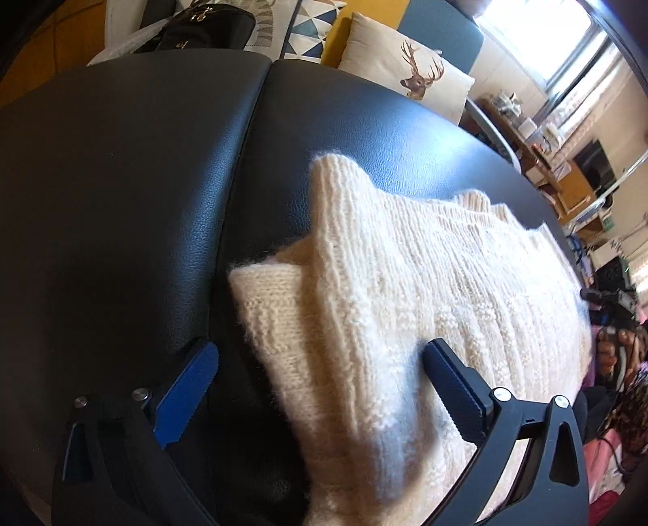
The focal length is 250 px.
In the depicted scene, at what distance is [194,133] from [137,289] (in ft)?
0.446

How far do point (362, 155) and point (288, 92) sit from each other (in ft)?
0.406

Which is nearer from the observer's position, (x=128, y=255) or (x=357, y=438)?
(x=357, y=438)

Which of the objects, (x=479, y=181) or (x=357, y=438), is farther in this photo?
(x=479, y=181)

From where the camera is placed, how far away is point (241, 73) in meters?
0.225

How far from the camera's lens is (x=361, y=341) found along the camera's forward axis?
0.298ft

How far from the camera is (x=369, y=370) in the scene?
0.285 feet

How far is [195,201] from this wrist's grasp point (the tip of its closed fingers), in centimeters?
11.4

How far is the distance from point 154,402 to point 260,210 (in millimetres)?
129

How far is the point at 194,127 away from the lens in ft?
0.550

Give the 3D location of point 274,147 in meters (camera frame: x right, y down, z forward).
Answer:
(-0.037, -0.102, 0.185)

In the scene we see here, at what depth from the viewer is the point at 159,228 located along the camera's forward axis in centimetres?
12.7

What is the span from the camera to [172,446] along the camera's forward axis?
87 millimetres

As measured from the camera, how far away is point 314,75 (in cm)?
27.1

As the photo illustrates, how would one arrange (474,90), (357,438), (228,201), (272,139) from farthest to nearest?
(474,90)
(272,139)
(228,201)
(357,438)

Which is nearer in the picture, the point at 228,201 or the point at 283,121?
the point at 228,201

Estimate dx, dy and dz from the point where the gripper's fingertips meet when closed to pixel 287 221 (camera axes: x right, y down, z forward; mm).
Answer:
(-20, -67, 29)

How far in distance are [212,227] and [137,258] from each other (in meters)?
0.051

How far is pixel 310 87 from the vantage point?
0.820 feet

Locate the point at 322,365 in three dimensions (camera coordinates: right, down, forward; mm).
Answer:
(1, 37, 93)

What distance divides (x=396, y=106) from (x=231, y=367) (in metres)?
0.388

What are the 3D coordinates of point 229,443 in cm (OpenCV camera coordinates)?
(-4.5, 8.6, 9.7)

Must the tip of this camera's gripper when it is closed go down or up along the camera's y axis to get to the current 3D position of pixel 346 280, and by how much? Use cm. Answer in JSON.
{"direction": "up", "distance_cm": 3.1}

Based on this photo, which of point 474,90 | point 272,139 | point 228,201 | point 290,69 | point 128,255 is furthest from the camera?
point 474,90

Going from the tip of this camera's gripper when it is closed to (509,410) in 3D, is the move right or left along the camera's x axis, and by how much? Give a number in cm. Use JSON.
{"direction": "right", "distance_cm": 6.2}

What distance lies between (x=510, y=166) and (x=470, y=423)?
0.629 metres

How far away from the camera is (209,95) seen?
0.191 meters
